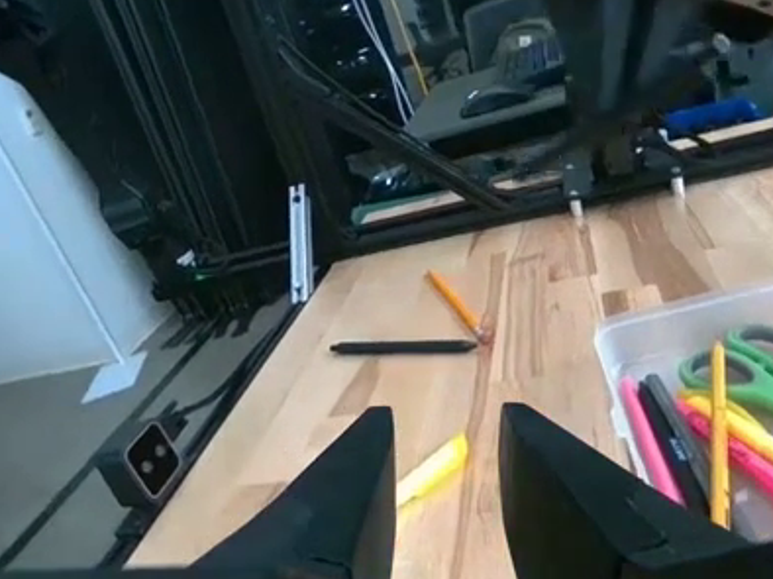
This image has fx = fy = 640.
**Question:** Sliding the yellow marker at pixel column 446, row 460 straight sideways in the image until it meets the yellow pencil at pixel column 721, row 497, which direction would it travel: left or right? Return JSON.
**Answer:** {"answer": "right"}

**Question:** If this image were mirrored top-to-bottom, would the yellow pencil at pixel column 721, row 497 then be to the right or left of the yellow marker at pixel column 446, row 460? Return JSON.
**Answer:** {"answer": "right"}

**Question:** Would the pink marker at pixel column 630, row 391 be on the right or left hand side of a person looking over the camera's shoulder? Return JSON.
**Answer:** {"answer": "right"}

